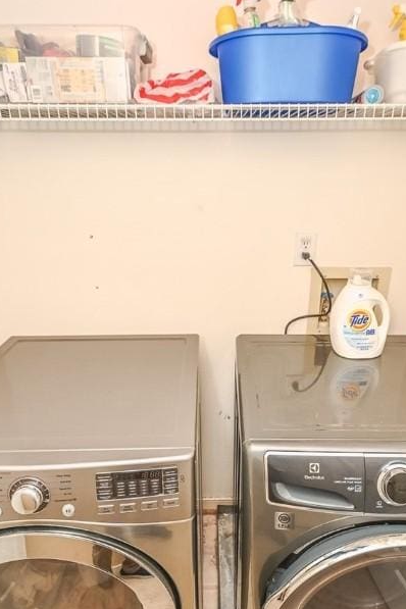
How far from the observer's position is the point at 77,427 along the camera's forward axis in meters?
1.04

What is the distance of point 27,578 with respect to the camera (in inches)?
41.9

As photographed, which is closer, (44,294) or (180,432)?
(180,432)

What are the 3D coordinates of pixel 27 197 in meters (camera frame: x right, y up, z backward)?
(-0.57, 0.35, -1.47)

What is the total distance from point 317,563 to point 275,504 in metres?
0.14

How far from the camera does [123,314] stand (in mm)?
1592

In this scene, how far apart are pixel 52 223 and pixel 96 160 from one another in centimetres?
26

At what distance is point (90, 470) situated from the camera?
3.00ft

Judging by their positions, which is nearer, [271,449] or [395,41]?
[271,449]

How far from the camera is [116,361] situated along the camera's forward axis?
4.53 ft

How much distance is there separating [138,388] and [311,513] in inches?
21.8

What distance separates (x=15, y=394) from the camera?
1218mm

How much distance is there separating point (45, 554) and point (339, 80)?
1289 millimetres

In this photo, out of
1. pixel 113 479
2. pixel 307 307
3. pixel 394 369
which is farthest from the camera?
pixel 307 307

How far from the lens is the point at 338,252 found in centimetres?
150

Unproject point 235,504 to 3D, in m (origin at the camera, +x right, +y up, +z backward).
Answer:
(0.12, -0.77, -1.64)

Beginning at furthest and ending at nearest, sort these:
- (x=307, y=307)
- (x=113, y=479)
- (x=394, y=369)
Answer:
1. (x=307, y=307)
2. (x=394, y=369)
3. (x=113, y=479)

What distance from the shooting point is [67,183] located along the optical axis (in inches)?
57.3

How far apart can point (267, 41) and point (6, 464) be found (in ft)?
3.65

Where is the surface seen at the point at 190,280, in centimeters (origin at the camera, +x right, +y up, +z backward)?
(-4, 8, -155)

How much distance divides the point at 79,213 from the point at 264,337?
759 millimetres

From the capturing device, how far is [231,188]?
1.44 m
